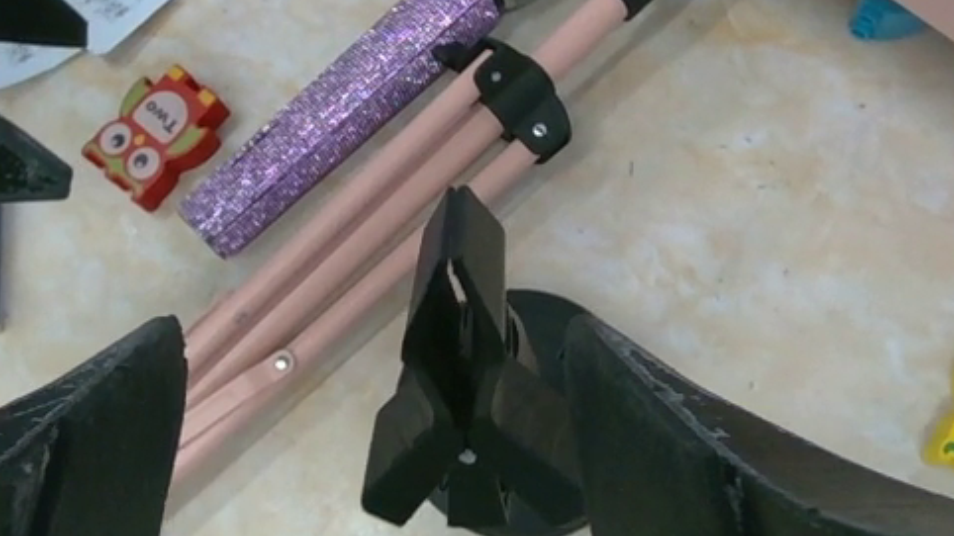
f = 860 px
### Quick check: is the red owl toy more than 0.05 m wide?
Yes

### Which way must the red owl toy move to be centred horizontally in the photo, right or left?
Right

